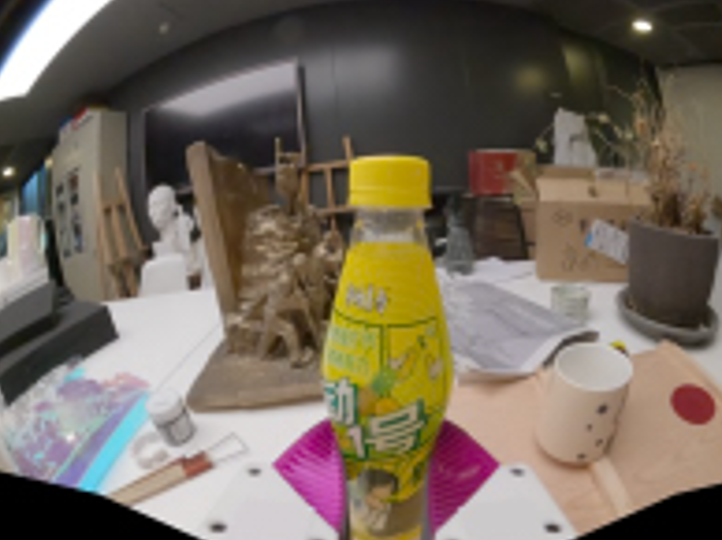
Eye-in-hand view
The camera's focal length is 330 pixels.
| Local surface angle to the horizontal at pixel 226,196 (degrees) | 85° |
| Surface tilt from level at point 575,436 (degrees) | 86° |
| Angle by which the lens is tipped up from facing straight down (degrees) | 75° |
